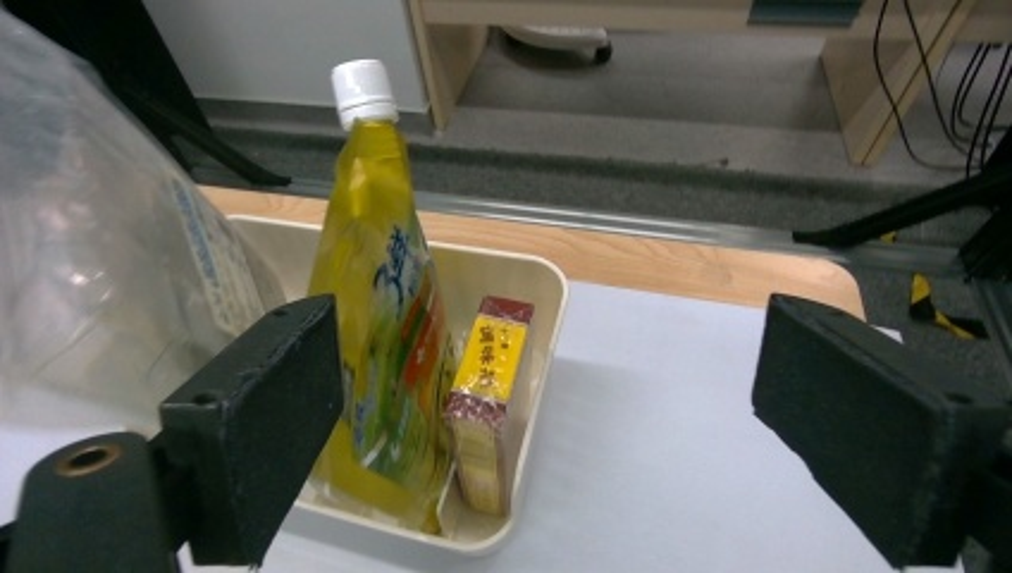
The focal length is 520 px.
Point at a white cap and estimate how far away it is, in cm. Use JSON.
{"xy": [359, 79], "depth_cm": 18.2}
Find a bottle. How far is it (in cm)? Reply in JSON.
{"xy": [385, 459], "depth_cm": 19.5}
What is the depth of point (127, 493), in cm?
5.3
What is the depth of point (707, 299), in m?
0.392
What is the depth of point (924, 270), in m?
1.090
